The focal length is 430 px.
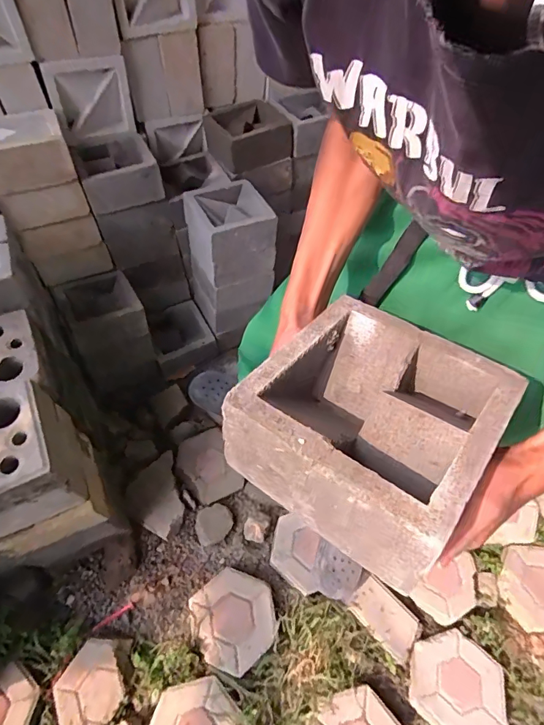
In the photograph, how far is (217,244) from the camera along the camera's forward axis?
113.4cm

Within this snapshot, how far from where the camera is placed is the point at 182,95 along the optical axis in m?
1.240

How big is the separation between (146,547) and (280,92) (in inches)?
54.14

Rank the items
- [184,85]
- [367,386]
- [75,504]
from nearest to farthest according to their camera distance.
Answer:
[367,386]
[75,504]
[184,85]

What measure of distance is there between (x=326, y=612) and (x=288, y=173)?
1249 mm

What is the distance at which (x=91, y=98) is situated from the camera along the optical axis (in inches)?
44.77

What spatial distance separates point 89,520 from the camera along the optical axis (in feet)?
2.929

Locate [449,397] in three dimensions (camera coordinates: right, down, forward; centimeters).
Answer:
(18.1, 3.6, 43.8)

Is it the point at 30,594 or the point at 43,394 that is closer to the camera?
the point at 43,394

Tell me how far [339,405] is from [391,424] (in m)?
0.081

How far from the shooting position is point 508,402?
368mm

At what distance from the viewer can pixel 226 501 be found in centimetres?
120.8

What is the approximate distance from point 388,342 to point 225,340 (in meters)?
1.058

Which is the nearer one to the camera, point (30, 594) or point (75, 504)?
point (75, 504)

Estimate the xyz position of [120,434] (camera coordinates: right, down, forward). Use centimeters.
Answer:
(-44.7, 21.2, 126.4)

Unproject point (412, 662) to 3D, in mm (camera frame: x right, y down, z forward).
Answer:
(337, 719, 1029)

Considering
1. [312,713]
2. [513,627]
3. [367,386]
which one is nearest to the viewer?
[367,386]

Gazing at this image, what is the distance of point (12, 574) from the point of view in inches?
39.60

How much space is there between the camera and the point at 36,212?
3.416 feet

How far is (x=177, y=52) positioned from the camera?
3.822ft

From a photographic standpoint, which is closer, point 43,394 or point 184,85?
point 43,394

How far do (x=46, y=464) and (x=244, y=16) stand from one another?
1.255 meters

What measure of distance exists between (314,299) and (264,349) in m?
0.343
